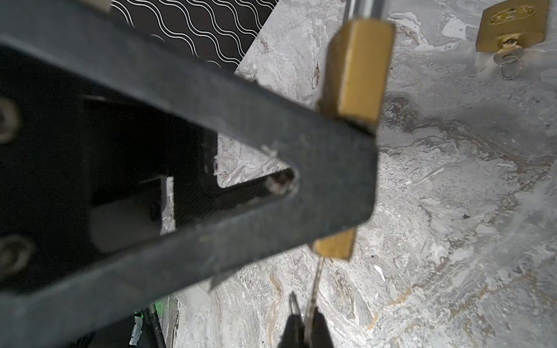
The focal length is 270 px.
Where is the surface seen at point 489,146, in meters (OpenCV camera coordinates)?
(0.169, -0.020, 0.200)

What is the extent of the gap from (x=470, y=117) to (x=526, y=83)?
0.04 metres

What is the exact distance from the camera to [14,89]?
1.88 inches

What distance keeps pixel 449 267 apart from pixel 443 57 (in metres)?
0.20

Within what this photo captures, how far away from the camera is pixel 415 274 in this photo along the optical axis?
200mm

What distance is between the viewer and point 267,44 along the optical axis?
1.889 feet

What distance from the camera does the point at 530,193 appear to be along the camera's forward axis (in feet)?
0.56

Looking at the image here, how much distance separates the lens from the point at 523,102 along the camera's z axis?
19.5 centimetres

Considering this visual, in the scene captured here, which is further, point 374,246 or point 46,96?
point 374,246

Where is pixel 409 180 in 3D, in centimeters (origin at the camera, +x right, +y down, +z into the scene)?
(12.0, 0.5, 23.6)

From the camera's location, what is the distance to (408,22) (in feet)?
1.04

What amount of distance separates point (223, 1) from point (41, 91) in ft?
2.30

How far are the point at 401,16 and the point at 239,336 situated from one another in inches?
16.02

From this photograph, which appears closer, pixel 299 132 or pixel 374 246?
pixel 299 132

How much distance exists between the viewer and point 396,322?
0.20 m

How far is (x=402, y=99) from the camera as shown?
0.28m
